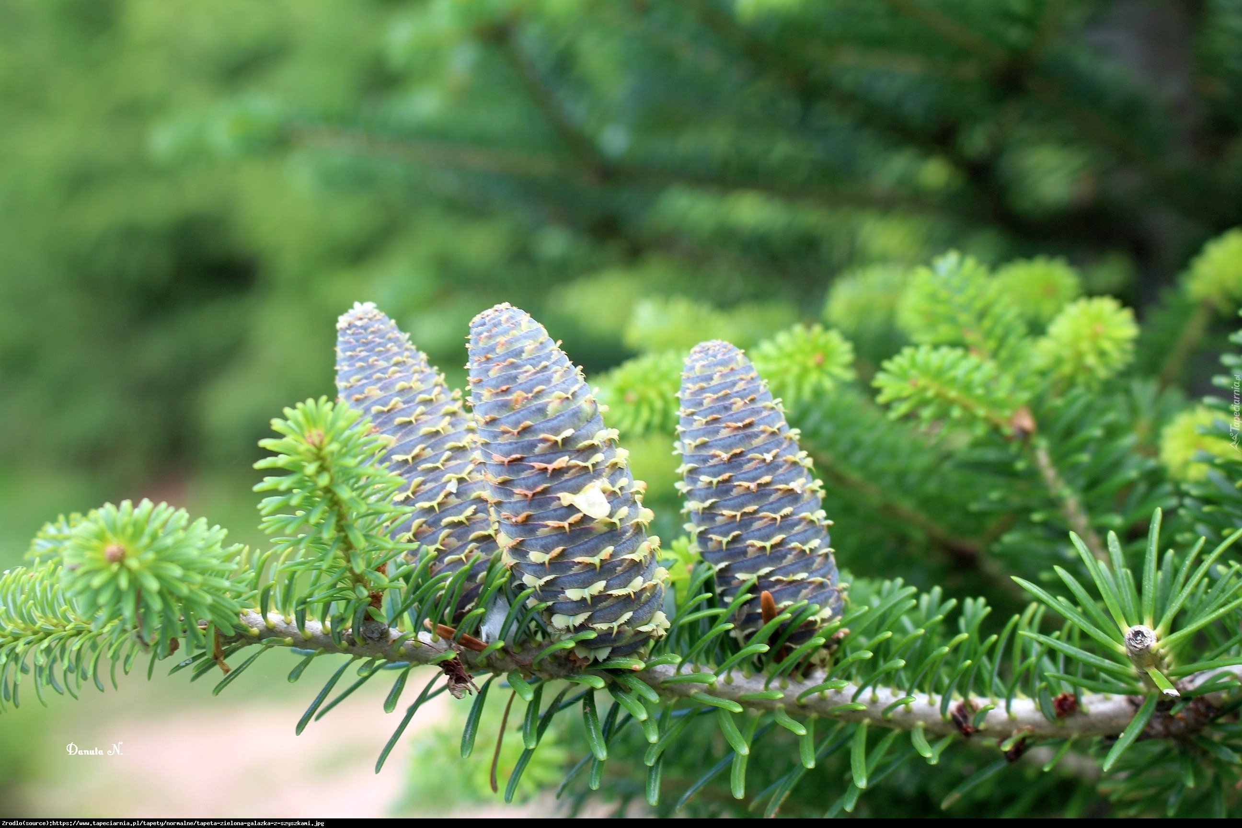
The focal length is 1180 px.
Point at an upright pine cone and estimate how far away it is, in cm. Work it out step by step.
Position in the image: (563, 488)
Edges: (491, 309), (627, 652)
Size in the image = sqrt((627 - 491)**2 + (652 - 309)**2) = 369 px
Actual size ~ 6.2 cm
Distance = focal length * actual size / size in the image = 1180 * 6.2 / 369 = 19.8 cm
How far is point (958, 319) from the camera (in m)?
0.279
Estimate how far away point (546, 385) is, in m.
0.198
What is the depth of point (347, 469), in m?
0.186
